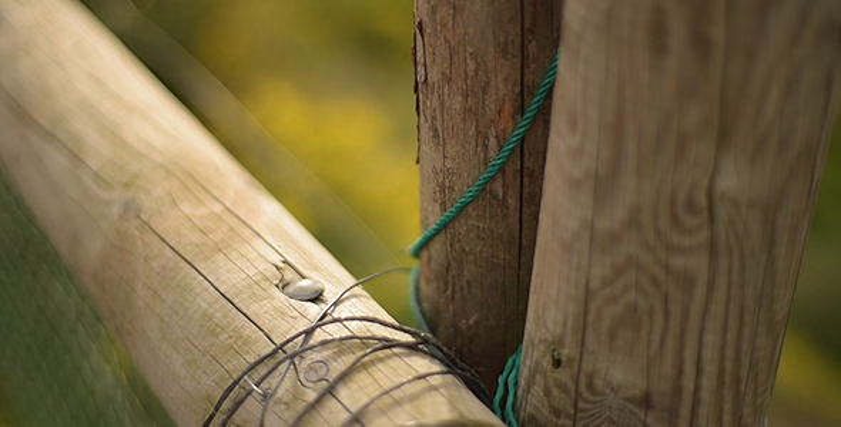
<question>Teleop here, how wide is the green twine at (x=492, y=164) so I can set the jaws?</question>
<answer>0.5cm.</answer>
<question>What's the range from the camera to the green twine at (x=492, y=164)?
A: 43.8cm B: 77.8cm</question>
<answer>A</answer>
